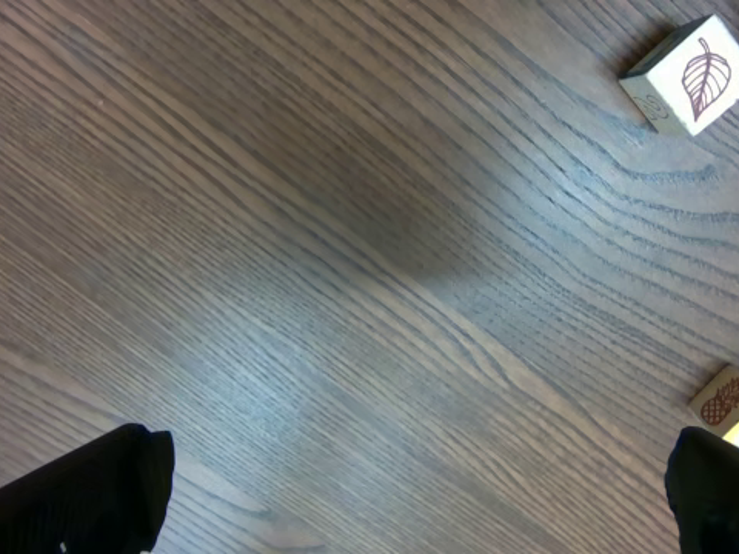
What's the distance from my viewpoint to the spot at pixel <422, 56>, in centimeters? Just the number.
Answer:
21.0
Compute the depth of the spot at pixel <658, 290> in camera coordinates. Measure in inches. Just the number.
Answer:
8.9
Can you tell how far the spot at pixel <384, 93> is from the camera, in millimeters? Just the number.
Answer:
216
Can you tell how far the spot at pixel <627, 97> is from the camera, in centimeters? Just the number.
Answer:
20.4
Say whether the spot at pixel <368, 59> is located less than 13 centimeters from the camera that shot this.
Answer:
no
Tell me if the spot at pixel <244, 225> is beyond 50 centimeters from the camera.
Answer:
no
